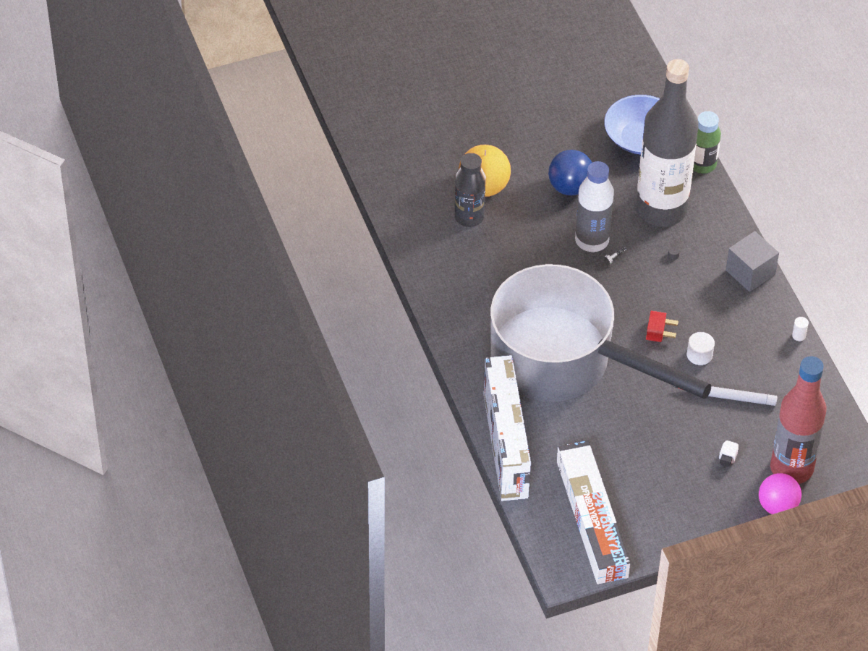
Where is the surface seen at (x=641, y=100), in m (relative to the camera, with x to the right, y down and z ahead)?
(0.310, -0.335, 4.297)

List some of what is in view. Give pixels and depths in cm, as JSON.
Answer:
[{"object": "bolt", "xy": [610, 258], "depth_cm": 413.0}]

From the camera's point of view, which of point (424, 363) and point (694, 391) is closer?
point (694, 391)

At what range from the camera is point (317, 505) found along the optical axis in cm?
377.4

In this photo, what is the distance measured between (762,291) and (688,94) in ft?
3.927

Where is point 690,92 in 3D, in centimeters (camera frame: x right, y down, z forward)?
(46.7, -42.5, 525.6)

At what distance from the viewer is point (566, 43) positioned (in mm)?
4401

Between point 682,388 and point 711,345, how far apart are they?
161mm

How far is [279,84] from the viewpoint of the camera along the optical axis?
17.242ft

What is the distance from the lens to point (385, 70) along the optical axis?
436.2 cm

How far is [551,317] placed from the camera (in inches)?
160.51

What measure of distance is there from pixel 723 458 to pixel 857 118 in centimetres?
146.4

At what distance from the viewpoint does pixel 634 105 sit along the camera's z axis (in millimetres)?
4299

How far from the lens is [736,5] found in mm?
5389

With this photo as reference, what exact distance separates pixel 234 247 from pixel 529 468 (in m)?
0.490

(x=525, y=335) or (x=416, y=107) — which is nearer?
(x=525, y=335)

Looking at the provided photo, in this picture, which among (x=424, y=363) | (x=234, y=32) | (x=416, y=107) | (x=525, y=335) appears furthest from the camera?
(x=234, y=32)

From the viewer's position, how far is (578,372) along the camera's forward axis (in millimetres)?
3949
